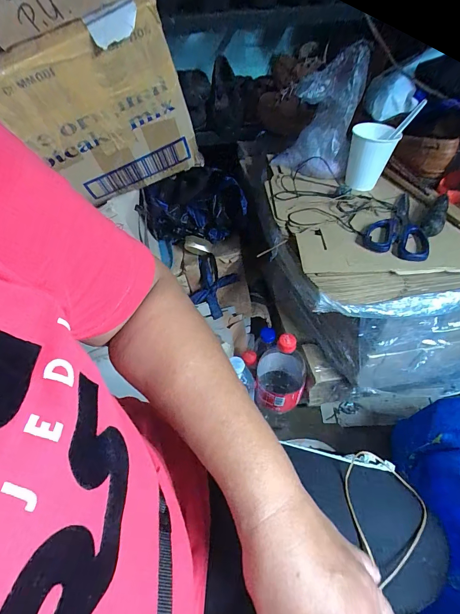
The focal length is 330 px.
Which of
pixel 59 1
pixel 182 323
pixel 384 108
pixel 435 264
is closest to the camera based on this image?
pixel 182 323

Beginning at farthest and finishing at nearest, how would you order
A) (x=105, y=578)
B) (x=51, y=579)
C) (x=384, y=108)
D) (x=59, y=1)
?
(x=384, y=108) → (x=59, y=1) → (x=105, y=578) → (x=51, y=579)

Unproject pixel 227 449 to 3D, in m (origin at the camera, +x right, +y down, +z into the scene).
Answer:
(-0.002, 0.096, 0.220)

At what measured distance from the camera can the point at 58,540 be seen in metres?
0.119

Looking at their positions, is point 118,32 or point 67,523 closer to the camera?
point 67,523

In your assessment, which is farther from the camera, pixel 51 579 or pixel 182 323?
pixel 182 323

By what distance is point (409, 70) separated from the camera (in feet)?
1.816

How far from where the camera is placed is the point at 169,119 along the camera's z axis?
0.438 meters

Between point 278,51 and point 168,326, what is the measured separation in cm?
98.4

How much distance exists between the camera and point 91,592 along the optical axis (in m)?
0.130

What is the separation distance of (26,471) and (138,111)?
42.7 cm

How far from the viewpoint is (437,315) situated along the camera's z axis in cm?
44.4

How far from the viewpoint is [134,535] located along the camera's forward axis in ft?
0.535

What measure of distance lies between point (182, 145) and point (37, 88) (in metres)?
0.187

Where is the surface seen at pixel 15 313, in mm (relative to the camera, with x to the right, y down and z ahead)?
(-93, 3, 142)

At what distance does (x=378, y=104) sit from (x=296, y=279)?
14.24 inches

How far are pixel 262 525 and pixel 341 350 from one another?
0.442 metres

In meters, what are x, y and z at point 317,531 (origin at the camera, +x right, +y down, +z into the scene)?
(0.056, 0.143, 0.208)

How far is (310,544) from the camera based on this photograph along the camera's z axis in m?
0.200

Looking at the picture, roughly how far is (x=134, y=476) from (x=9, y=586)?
0.076 metres

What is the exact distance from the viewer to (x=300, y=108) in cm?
62.6

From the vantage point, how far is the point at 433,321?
0.449 m

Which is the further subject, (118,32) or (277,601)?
(118,32)
